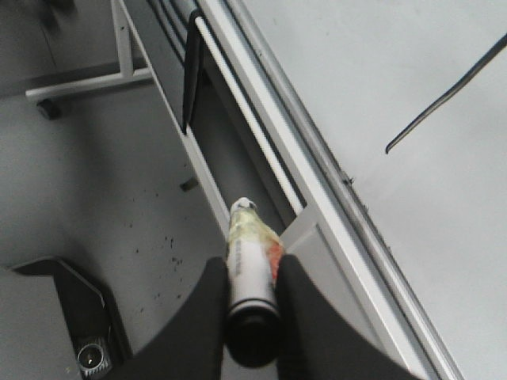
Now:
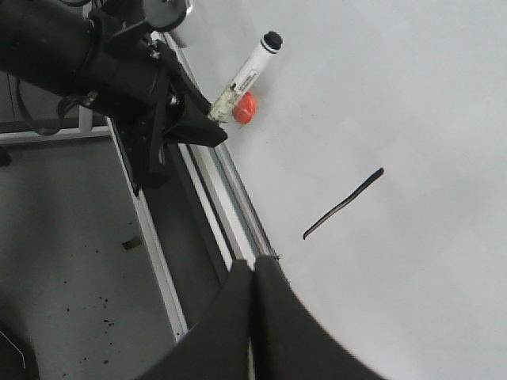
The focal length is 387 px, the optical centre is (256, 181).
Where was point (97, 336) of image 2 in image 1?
[167, 274]
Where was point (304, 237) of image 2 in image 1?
[387, 151]
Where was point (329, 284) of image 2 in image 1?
[425, 207]
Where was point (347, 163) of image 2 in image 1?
[453, 33]
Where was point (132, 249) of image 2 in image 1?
[190, 191]
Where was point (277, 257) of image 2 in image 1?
[350, 181]
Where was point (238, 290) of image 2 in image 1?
on the gripper
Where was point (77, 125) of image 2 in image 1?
[118, 69]
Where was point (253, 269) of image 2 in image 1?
on the gripper
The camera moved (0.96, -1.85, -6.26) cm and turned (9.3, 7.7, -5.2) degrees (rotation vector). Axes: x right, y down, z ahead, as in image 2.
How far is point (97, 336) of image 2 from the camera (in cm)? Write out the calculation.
Same point in image 1: (167, 274)
Lens distortion: small
With the camera's turn undone = (167, 274) rotated by (-9.3, -7.7, 5.2) degrees = (91, 338)
Parallax in x = 91 − 97 = -6 px, too small to triangulate
Depth ≈ 101.5 cm
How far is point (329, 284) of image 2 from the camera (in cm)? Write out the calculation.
Same point in image 1: (425, 207)
Lens distortion: small
With the camera's turn undone = (425, 207) rotated by (-9.3, -7.7, 5.2) degrees = (364, 281)
Parallax in x = 364 − 329 = 35 px
Pixels from centre = 364 − 256 = 108 px
Depth = (focal length × move right − pixels from centre × move ahead) ÷ parallax = (387 × 0.96 − 108 × (-6.26)) ÷ 35 = (371.52 − (-676.08)) ÷ 35 = 1047.6 ÷ 35 = 29.9 cm
